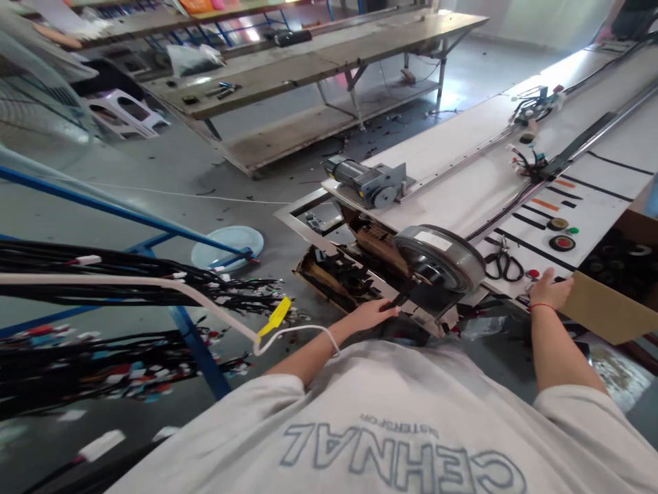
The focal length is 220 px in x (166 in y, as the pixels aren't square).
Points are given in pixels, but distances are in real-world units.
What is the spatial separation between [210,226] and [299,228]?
1732mm

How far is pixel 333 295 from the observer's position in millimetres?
1053

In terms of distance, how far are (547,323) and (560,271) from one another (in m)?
0.23

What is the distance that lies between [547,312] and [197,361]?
1.11m

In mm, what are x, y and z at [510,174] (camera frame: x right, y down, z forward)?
(602, -331, 581)

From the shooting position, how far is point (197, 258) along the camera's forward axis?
2155 mm

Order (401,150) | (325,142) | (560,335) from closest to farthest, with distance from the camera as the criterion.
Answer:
1. (560,335)
2. (401,150)
3. (325,142)

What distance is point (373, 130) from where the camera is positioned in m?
2.24

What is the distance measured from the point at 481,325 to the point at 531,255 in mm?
876

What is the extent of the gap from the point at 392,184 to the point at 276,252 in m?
1.49

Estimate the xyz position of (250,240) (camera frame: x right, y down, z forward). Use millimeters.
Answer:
(-529, -67, 1885)

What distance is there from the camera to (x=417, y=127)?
198.6 cm

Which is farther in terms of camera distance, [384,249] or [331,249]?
[384,249]

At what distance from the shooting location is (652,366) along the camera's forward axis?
0.54 metres

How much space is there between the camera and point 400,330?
3.975 feet

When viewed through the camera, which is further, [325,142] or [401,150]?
[325,142]

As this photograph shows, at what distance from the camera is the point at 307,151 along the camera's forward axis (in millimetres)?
2323

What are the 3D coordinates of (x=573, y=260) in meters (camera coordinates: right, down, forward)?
(0.622, 0.050, 0.395)

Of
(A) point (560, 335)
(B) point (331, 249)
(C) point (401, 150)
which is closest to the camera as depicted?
(A) point (560, 335)

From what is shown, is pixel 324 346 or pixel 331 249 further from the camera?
pixel 331 249

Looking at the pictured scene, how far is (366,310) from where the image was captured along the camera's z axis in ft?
1.51

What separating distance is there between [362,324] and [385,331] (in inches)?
34.14

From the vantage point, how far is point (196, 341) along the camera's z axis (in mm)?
992
